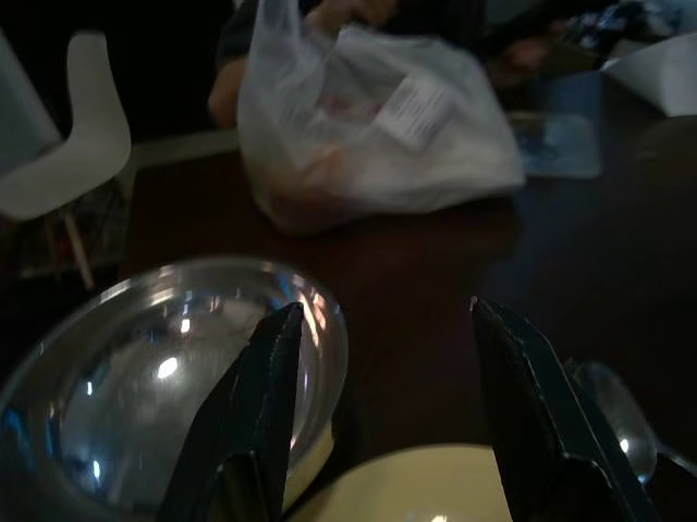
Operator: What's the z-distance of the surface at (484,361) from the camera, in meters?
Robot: 0.098m
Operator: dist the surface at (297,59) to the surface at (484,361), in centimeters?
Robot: 35.1cm
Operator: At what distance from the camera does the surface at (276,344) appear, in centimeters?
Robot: 8.9cm
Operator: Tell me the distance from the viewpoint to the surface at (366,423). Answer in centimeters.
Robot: 25.0cm
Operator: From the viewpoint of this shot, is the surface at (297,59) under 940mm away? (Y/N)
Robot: Y
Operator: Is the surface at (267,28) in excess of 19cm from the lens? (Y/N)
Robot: Y
